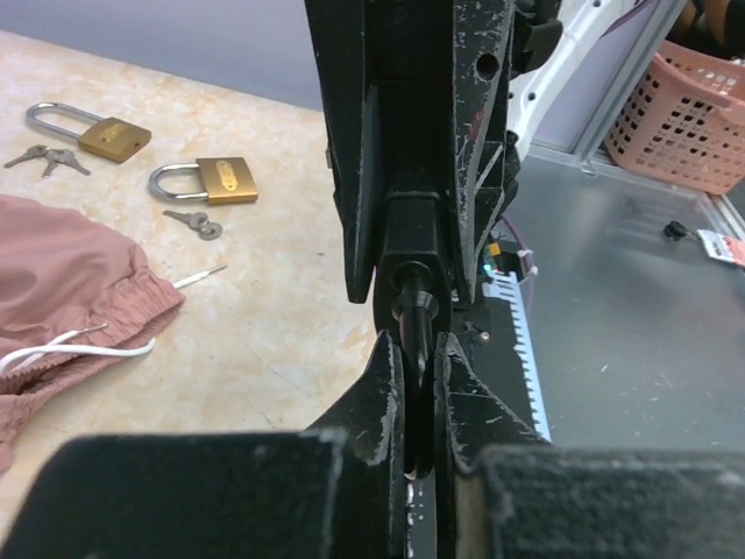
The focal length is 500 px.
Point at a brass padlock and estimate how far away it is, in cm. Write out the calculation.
Position in the image: (114, 139)
Opposite edges: (28, 109), (140, 148)
Size in the image = √((140 − 28)² + (148 − 109)²) = 119 px
Physical size ≈ 12.4 cm
Distance = focal length × physical size / size in the image = 500 × 12.4 / 119 = 52.1 cm
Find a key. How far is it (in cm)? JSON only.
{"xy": [35, 151], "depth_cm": 49.6}
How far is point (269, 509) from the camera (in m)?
0.03
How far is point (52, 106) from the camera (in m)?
0.54
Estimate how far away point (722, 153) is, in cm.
81.0
